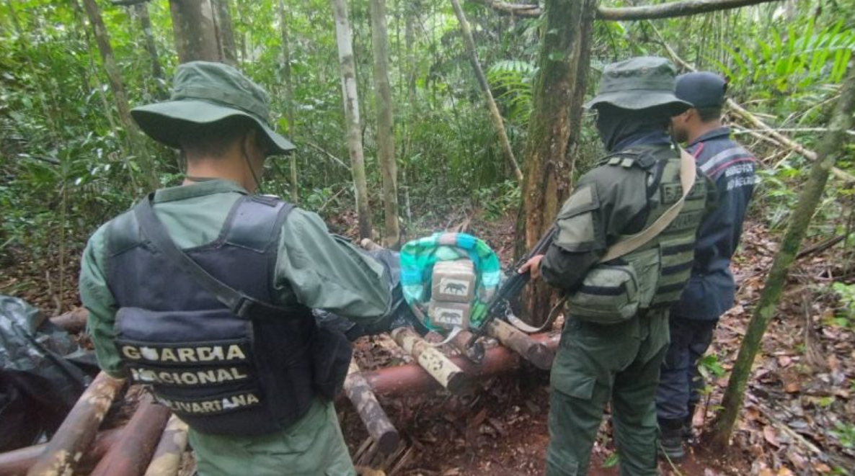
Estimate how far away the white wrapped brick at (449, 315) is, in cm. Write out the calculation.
Opposite edges: (428, 315), (469, 316)
Physical size: about 29.9 cm
Apparent size = sqrt((469 - 428)^2 + (316 - 315)^2) = 41 px
Focal length: about 420 px
Depth = focal length * physical size / apparent size = 420 * 29.9 / 41 = 306.3 cm
